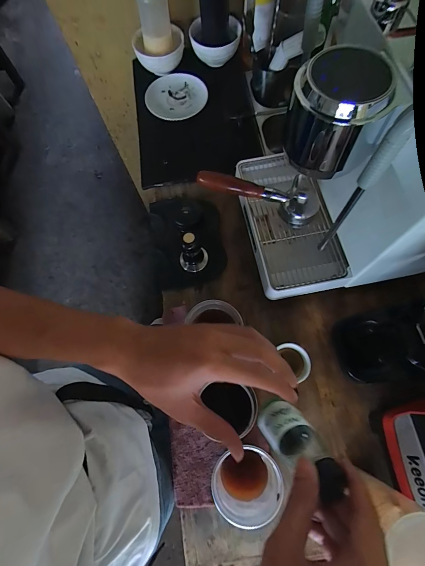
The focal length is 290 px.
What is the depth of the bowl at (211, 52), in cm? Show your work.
Edges: (188, 35), (241, 35)
Real span ≈ 13.8 cm
Span in pixels = 241 - 188 = 53 px
Depth = focal length * real span / span in pixels = 290 * 13.8 / 53 = 75.5 cm
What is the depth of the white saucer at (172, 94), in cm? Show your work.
Edges: (144, 98), (208, 97)
Real span ≈ 16.2 cm
Span in pixels = sqrt((208 - 144)^2 + (98 - 97)^2) = 64 px
Depth = focal length * real span / span in pixels = 290 * 16.2 / 64 = 73.4 cm
